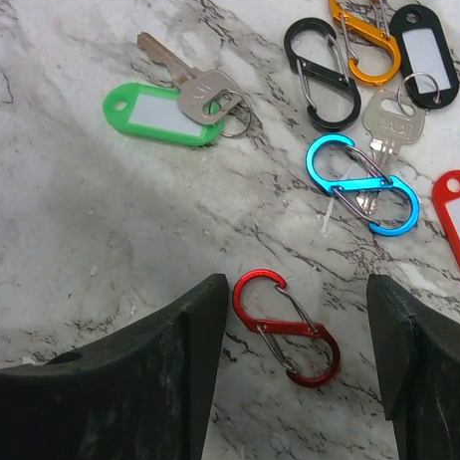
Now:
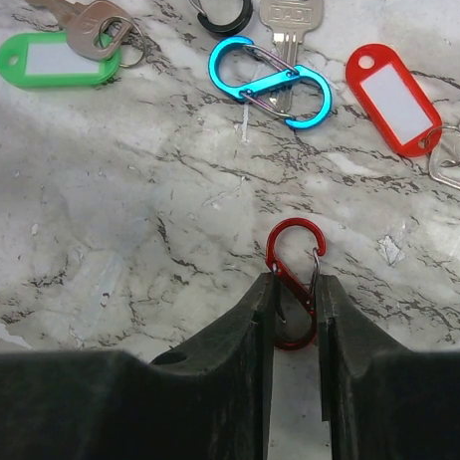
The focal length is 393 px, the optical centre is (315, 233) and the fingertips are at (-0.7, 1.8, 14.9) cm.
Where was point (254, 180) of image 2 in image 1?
[324, 272]
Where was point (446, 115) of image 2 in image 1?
out of view
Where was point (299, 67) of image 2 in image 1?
[393, 177]
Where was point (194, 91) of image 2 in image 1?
[285, 173]
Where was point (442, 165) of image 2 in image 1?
out of view
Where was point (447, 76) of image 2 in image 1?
out of view
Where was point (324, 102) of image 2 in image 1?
[411, 215]
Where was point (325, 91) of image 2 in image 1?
[414, 206]
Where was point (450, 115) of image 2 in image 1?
out of view
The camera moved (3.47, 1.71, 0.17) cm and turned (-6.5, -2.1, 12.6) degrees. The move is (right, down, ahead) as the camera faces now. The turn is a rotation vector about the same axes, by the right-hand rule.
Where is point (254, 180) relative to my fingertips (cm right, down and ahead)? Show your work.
Match in image 1: (324, 272)
Lens distortion: small
Without the rotation = (324, 272) rotated by (6.5, 2.1, -12.6) degrees = (342, 223)
Shift in x = 342 - 254 = 88 px
Pixels from centre = 342 - 315 = 27 px
Depth = (focal length * move right - pixels from centre * move ahead) / shift = (393 * 3.47 - 27 * 0.17) / 88 = (1363.71 - 4.59) / 88 = 1359.12 / 88 = 15.4 cm
Right of the camera = (x - centre x) * depth / focal length = (254 - 315) * 15.4 / 393 = -2.4 cm
Down from the camera = (y - centre y) * depth / focal length = (180 - 233) * 15.4 / 393 = -2.1 cm
From the fingertips = (right, down, depth) - fingertips = (-2.4, -2.1, 15.4) - (-0.7, 1.8, 14.9) = (-1.7, -3.9, 0.5) cm
Between the fingers? no
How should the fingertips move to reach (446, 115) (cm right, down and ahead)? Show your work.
Match in image 1: out of view, so can't triangulate
Depth by eye ~ 15.3 cm
Right of the camera = (x - centre x) * depth / focal length = (446 - 315) * 15.3 / 393 = 5.1 cm
Down from the camera = (y - centre y) * depth / focal length = (115 - 233) * 15.3 / 393 = -4.6 cm
From the fingertips = (right, down, depth) - fingertips = (5.1, -4.6, 15.3) - (-0.7, 1.8, 14.9) = (5.8, -6.4, 0.4) cm
Between the fingers? no
